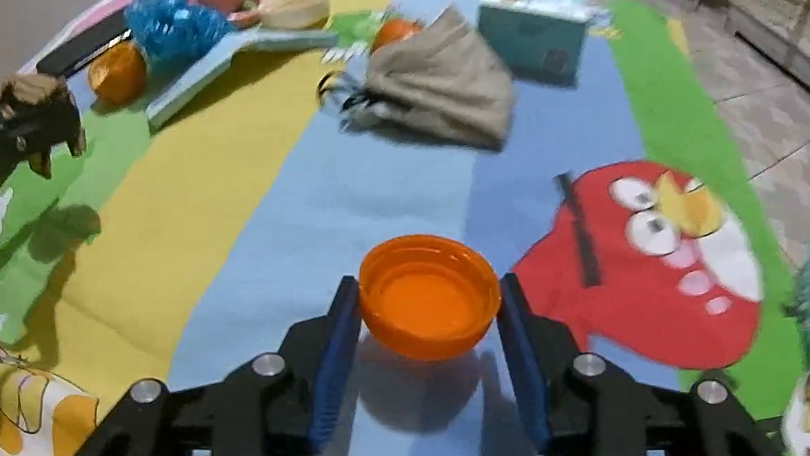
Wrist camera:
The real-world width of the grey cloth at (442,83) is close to 82 millimetres.
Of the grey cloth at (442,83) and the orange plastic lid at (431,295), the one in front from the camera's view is the orange plastic lid.
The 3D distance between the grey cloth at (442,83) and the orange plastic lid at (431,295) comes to 135 millimetres.
